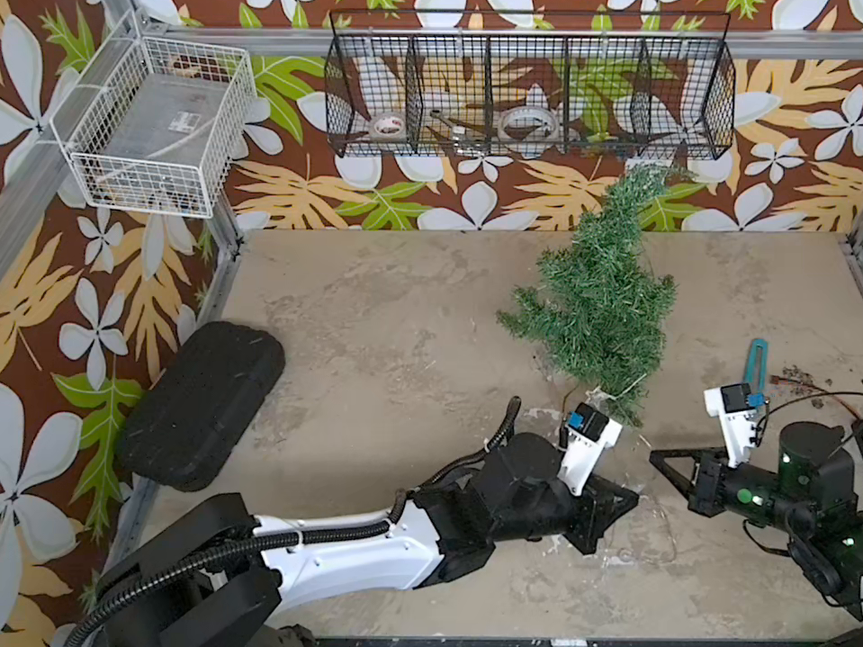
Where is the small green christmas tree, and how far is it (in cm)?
(597, 307), 79.0 cm
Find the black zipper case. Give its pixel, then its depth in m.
(209, 387), 0.956 m
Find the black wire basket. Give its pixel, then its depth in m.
(511, 83), 0.987 m
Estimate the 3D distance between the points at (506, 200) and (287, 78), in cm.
41.9
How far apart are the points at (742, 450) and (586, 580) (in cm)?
27.5
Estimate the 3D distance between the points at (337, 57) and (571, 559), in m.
0.765
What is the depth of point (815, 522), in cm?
64.4
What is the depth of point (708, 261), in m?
1.209
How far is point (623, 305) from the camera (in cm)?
79.6
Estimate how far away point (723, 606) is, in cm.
83.4
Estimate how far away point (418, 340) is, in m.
1.090
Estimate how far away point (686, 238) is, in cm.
124.0
